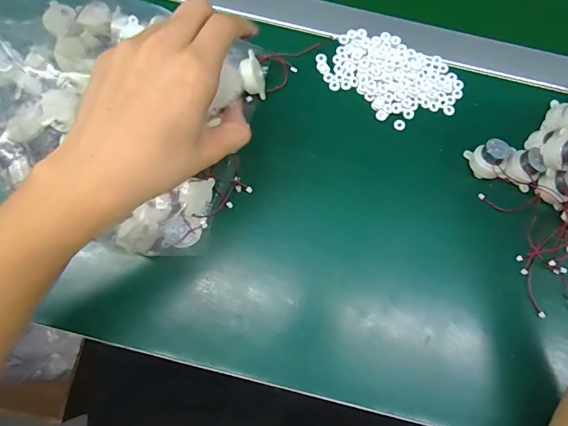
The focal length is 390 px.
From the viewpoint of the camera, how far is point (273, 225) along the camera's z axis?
1.257ft

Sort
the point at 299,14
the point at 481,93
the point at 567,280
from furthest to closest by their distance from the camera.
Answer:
the point at 299,14, the point at 481,93, the point at 567,280

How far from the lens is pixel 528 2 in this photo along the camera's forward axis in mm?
763

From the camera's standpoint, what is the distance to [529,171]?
1.123 ft

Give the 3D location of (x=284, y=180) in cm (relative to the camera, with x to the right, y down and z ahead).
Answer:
(0.1, -3.1, 38.4)

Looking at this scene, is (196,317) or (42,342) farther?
(42,342)

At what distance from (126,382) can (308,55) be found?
1.540 ft

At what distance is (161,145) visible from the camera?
23.8 centimetres

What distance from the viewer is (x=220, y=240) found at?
1.233 ft

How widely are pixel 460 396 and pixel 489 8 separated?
79.0 cm

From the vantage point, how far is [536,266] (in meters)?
0.349

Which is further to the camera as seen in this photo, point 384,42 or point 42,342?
point 42,342

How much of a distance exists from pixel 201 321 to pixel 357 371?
0.155 metres

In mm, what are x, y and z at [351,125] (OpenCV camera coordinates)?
(68, -86, 388)

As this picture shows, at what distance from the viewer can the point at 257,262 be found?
1.242ft

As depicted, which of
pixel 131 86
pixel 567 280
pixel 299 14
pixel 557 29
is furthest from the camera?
pixel 557 29

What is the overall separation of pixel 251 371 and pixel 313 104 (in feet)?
0.862

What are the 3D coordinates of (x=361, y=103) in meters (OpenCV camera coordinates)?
(0.078, -0.110, 0.394)

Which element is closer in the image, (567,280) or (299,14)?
(567,280)

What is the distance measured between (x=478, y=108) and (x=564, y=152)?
0.312 ft

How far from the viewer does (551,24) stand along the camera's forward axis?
0.755 m

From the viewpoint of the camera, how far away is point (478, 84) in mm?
391

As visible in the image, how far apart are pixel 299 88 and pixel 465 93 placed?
169mm
